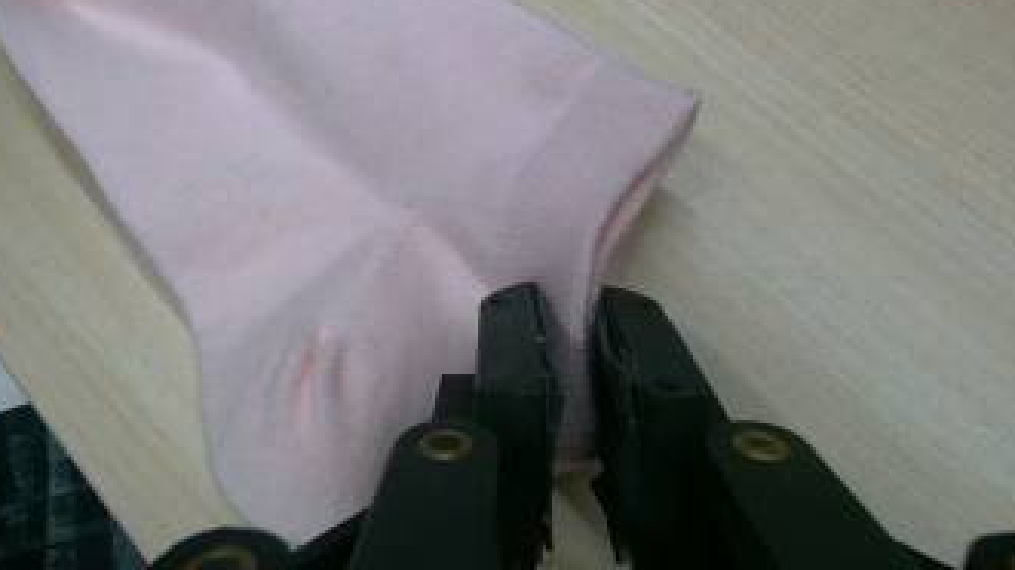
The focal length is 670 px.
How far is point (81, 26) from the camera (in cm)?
12.7
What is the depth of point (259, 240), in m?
0.105
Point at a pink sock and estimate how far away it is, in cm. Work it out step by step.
Location: (372, 154)
Edges: (149, 256), (581, 44)
Size in pixels = sqrt((581 - 149)^2 + (256 - 44)^2) = 481 px
True size: about 7.7 cm
Distance = focal length * true size / size in pixels = 670 * 7.7 / 481 = 10.7 cm
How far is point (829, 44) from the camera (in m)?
0.128
